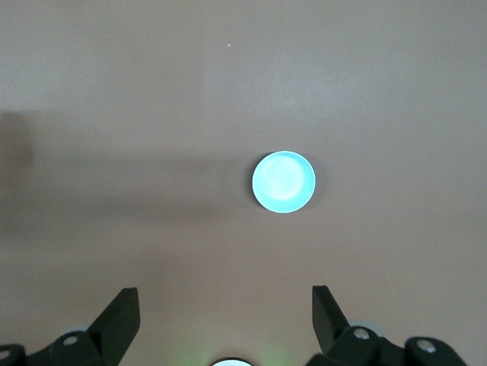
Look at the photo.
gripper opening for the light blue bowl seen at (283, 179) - 12.0 cm.
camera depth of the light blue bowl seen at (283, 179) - 58.8 cm.
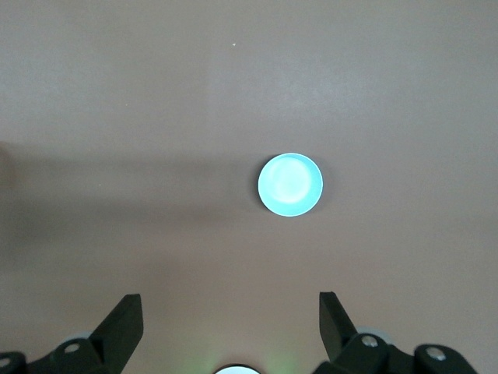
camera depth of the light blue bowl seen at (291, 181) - 58.7 cm.
